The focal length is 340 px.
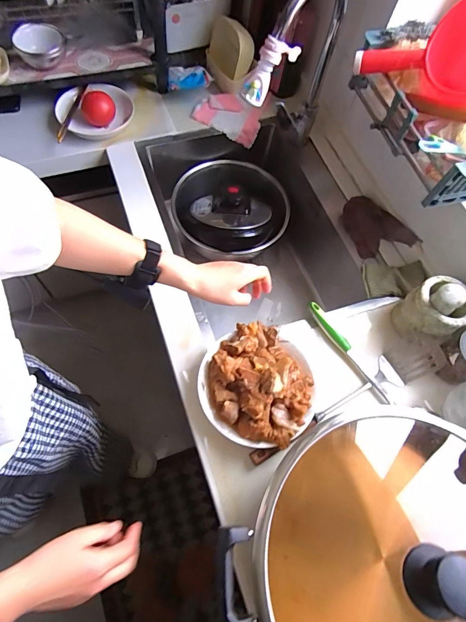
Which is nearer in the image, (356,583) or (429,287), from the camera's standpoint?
(356,583)

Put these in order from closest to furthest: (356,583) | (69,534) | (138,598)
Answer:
1. (69,534)
2. (356,583)
3. (138,598)

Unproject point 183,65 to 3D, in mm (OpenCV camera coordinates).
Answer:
(-139, -671, 966)

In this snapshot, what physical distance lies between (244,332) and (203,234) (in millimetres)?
350

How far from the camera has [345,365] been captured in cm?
67.3

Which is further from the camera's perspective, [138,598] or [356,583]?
[138,598]

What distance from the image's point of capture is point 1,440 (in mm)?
349

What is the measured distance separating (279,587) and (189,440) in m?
0.949

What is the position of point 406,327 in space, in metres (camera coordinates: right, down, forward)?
(0.339, 0.034, 0.703)

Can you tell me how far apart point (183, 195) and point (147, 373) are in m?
1.063

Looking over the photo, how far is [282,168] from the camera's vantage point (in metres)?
0.972

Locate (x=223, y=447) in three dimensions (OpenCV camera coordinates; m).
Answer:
(-0.018, 0.240, 0.590)

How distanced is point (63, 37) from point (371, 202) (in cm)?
83.5

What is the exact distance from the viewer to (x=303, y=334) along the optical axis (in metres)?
0.709

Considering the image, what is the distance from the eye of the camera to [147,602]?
1.103 m

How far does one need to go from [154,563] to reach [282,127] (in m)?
1.436

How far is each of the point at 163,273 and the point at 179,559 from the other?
122.7 cm

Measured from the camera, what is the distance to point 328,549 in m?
0.486

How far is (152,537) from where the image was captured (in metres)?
1.204

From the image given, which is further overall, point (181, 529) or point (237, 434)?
point (181, 529)

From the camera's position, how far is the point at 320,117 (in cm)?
94.1

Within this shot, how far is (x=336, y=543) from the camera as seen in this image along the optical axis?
19.41 inches

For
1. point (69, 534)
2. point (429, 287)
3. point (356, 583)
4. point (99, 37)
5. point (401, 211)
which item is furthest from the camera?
point (99, 37)
